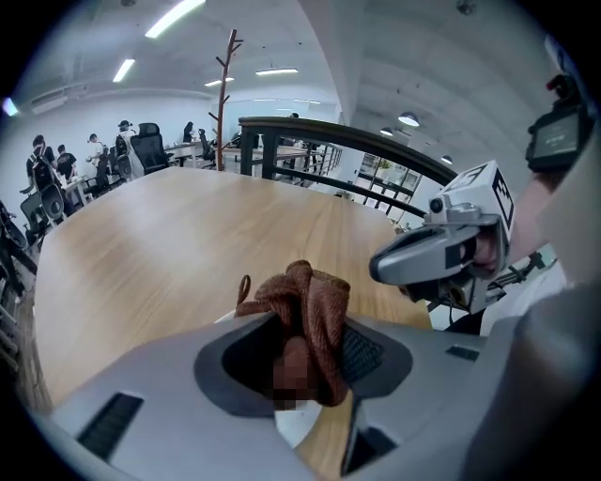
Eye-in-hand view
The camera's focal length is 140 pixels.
> The spot at [183, 146] is how far from the camera?
about 235 cm
> Distance from the spot at [241, 233] to the spot at [183, 146]?
about 406 cm
> The spot at [222, 276] nearer to the lens than the spot at [390, 146]? Answer yes or no.
yes
> Give the depth of the spot at [325, 140] relative to the camera.
about 45 cm
> What's the camera depth reading for the spot at [241, 233]?
about 27 cm
> From where this photo was taken, how far away is the spot at [210, 137]?
about 324 cm
> How far away does the spot at [416, 132] sit from the point where this was shot?
about 280 cm
